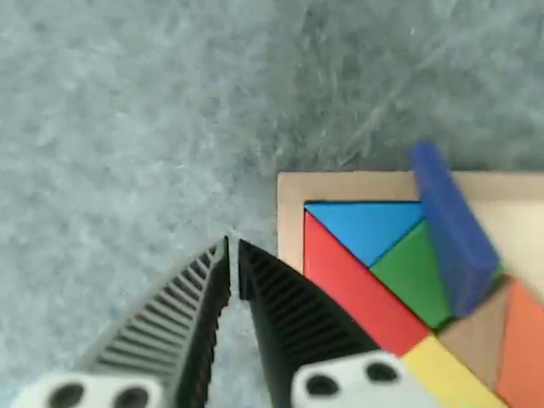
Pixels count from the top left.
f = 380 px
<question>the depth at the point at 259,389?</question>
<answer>0.172 m</answer>
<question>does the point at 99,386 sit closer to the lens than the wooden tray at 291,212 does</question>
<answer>Yes</answer>
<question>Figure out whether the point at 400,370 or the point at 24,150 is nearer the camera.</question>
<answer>The point at 400,370</answer>
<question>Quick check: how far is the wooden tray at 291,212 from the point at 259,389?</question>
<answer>0.084 m</answer>
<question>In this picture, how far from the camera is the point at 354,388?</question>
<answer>0.070 m</answer>
